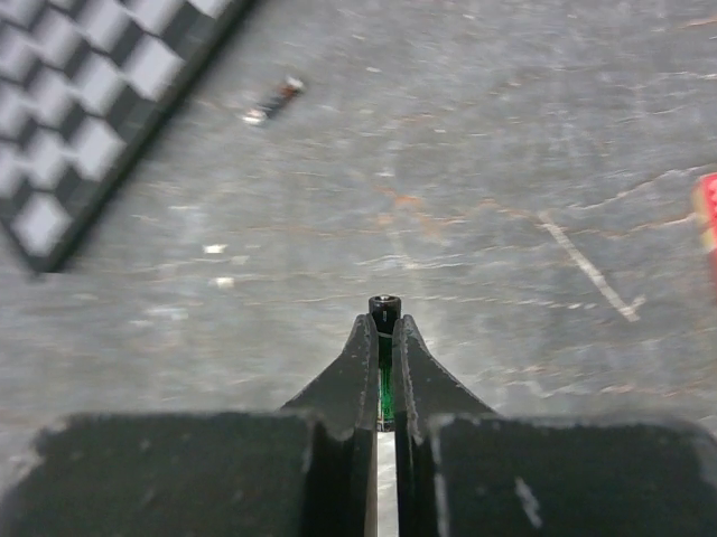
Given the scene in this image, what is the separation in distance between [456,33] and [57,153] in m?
0.305

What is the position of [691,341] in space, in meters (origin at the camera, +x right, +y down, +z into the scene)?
(0.153, 0.034, 0.210)

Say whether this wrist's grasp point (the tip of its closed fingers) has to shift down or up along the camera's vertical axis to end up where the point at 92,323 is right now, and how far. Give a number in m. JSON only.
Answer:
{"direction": "down", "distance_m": 0.024}

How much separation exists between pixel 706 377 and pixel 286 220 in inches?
9.49

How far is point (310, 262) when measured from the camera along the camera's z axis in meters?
0.299

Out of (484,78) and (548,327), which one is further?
(484,78)

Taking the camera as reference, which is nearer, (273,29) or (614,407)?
(614,407)

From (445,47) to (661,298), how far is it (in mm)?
183

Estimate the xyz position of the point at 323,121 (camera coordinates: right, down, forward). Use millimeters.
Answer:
(-22, -93, 309)

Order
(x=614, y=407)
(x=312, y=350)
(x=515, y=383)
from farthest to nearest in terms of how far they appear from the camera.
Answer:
(x=312, y=350), (x=515, y=383), (x=614, y=407)

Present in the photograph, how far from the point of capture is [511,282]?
0.247 m

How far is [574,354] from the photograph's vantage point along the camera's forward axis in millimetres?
230

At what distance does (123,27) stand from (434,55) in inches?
9.43

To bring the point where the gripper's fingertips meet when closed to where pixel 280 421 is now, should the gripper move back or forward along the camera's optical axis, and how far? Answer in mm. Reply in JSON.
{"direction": "back", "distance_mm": 114}

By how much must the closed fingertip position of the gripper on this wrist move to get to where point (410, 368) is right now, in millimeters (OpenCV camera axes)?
(1, 3, -51)

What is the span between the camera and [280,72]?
0.329 metres

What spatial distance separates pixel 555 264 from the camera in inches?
9.43

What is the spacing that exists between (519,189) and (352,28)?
15.4cm

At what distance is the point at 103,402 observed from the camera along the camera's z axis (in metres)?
0.355

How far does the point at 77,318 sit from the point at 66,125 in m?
0.146

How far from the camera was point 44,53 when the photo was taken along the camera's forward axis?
0.404 metres

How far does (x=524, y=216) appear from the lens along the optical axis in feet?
0.818

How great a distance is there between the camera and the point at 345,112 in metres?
0.304

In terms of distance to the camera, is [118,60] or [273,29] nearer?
[273,29]

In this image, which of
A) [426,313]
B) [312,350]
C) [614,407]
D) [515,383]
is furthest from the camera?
[312,350]

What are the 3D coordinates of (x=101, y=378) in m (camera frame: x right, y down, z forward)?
(-0.183, 0.079, 0.358)

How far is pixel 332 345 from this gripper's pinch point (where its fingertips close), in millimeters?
141
